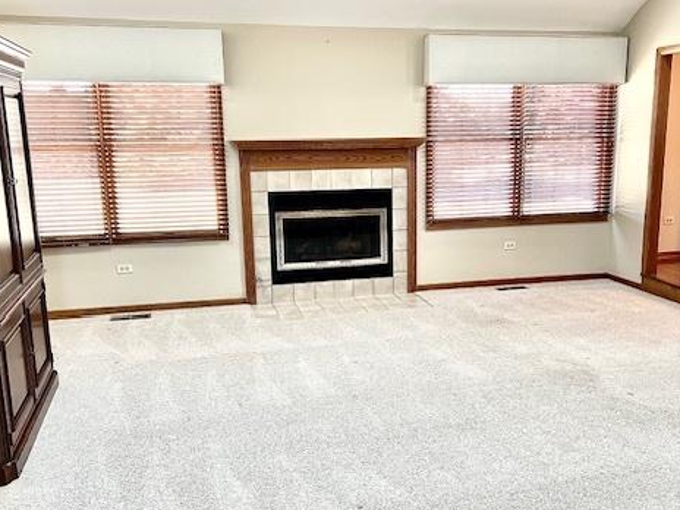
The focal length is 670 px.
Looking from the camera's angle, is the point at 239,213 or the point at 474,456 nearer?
the point at 474,456

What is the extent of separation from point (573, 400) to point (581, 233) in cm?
323

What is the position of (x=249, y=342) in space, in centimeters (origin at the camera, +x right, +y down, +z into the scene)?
(-66, 64, 497)

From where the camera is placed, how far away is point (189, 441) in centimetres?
339

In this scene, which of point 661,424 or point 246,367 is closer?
point 661,424

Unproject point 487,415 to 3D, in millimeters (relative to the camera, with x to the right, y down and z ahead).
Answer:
(794, 864, 3559)

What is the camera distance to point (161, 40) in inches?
213

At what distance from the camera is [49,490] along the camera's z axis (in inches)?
118

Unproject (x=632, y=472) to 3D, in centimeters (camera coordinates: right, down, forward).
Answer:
(130, 97, 291)

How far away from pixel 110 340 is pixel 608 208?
4.77 meters

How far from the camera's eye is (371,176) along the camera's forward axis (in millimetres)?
6008

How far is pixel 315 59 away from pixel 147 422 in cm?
348

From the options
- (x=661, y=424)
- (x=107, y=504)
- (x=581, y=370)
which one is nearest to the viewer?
(x=107, y=504)

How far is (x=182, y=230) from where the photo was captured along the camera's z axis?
583 centimetres

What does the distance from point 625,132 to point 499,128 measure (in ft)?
4.13

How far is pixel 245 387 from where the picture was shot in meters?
4.08

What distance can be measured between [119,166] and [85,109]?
1.67 feet

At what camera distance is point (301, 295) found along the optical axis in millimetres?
6057

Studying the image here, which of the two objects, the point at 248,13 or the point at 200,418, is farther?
the point at 248,13

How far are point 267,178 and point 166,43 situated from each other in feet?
4.38

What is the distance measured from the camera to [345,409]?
12.2 feet

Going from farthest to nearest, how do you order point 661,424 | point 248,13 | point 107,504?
point 248,13, point 661,424, point 107,504

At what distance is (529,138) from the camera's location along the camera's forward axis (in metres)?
6.29
